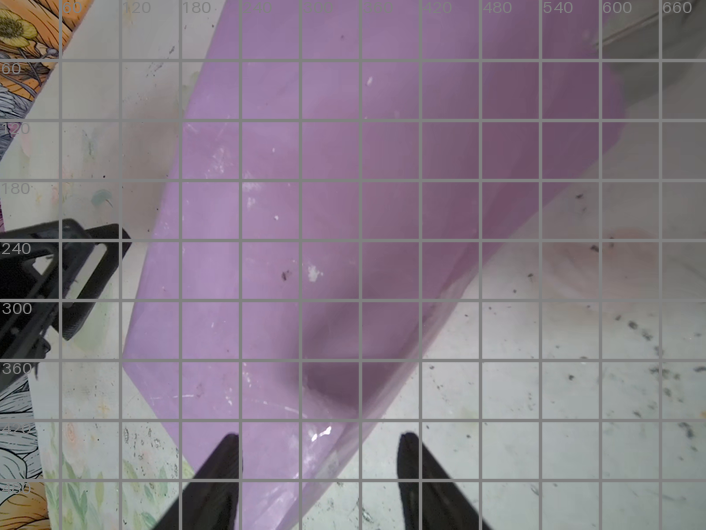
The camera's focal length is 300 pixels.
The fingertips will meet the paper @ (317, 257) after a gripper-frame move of 0.0 in right, 1.8 in up and 1.6 in forward.
